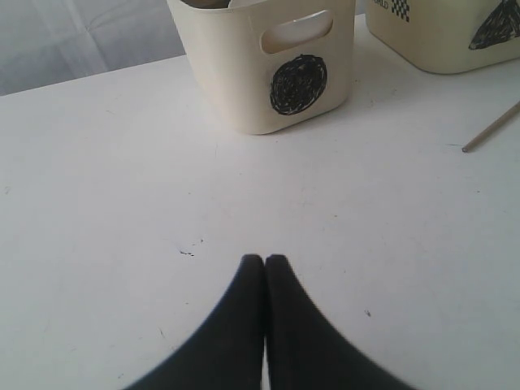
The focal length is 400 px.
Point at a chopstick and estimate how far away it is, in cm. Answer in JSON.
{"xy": [477, 141], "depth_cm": 38.2}
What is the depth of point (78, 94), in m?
0.64
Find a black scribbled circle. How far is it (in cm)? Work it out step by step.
Pixel: (298, 83)
Edges: (270, 99), (326, 69)
Size in pixels = √((326 - 270)² + (99 - 69)²) = 64 px
Actual size ≈ 6.8 cm
Distance = focal length · actual size / size in pixels = 400 · 6.8 / 64 = 42.5 cm
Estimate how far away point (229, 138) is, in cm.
46.1
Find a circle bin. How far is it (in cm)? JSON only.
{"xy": [271, 60], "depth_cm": 39.1}
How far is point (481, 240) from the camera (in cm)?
29.2
